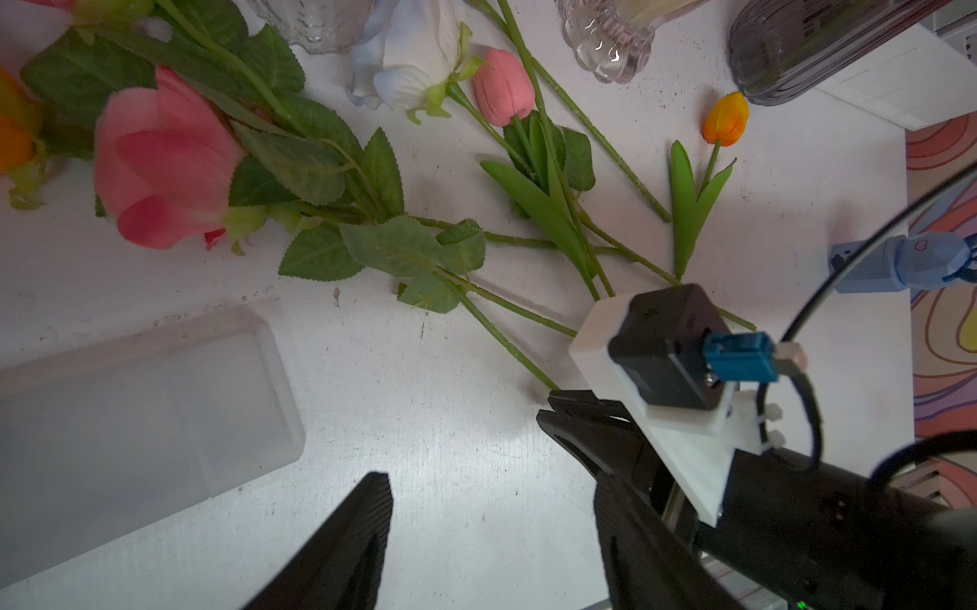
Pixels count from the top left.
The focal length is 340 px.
Q1. vertical offset of the leafy green stem at <446, 274> from the tool axis in the end effector's frame, in centimeters? Answer in a sentence.
A1. For the arm to point straight at the leafy green stem at <446, 274>, its up/down shift in the gripper's own frame is 0.7 cm up.

Q2. How far forward until the jaws are level with the leafy green stem at <446, 274>, in centimeters? Answer in a sentence.
A2. Looking down the gripper's axis, the fingertips are behind the leafy green stem at <446, 274> by 13.0 cm.

Q3. how far left-right is the leafy green stem at <446, 274> relative to the hand
Report lengths in centimeters. Answer in a sentence.
A3. The side offset from the fingertips to the leafy green stem at <446, 274> works out to 2.7 cm to the left.

